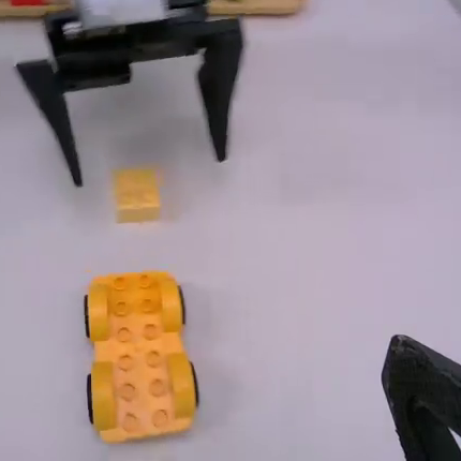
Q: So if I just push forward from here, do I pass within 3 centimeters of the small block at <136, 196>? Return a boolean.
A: False
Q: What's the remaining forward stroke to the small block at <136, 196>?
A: Looking down the gripper's axis, the fingertips are behind the small block at <136, 196> by 8.1 inches.
